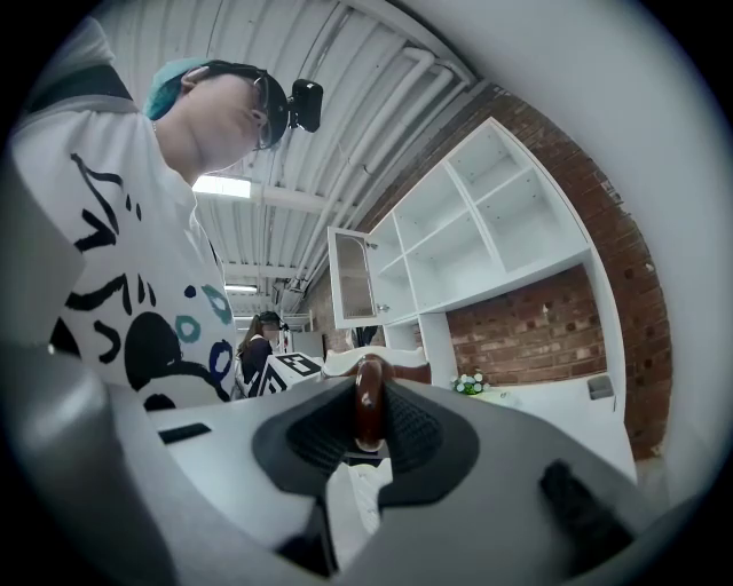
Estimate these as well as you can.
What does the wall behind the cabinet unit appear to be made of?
Reddish-brown brick

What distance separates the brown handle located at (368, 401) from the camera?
About 3.7 inches

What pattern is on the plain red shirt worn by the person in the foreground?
The shirt is not plain red; it is white with black, blue and teal markings.

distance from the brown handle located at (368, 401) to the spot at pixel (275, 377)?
About 5.5 inches

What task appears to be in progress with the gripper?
The gripper appears to be grasping or handling an object by its glossy brown part.

